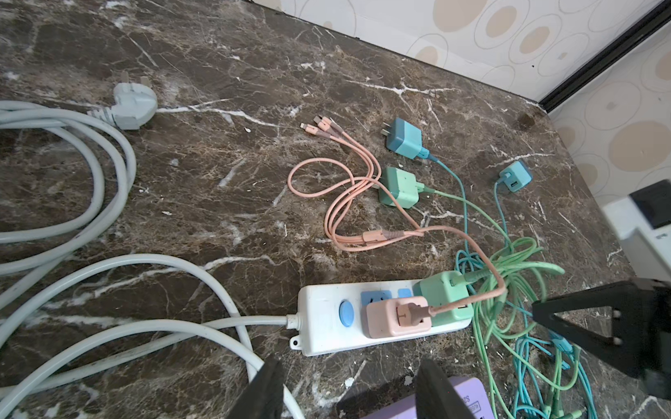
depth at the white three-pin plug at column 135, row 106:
25.6 centimeters.
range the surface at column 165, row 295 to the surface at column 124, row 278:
3.1 centimeters.
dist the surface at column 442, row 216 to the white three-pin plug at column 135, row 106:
36.4 centimeters.
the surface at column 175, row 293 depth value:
22.3 centimeters.
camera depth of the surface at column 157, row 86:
29.9 centimeters.
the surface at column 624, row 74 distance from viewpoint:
61.5 centimeters.
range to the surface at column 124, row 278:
21.6 centimeters.
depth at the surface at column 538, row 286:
39.8 centimeters.
